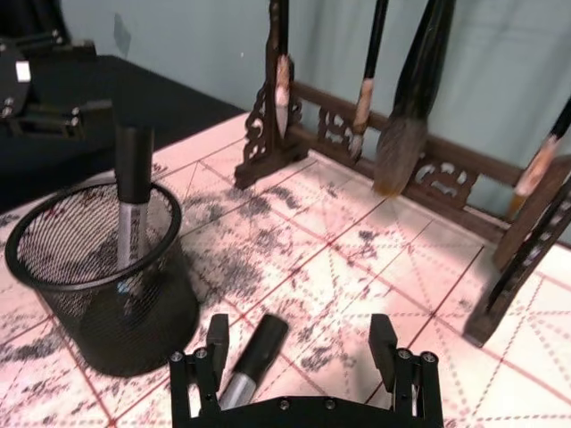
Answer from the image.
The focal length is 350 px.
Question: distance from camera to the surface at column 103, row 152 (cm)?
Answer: I'd estimate 41.9 cm.

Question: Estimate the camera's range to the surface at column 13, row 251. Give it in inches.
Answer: Depth: 7.0 in.

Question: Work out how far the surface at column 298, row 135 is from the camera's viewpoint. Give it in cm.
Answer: I'd say 35.0 cm.

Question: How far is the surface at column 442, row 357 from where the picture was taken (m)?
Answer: I'd say 0.237 m.

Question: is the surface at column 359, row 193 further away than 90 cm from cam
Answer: no

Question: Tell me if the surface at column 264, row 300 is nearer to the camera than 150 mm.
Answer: no

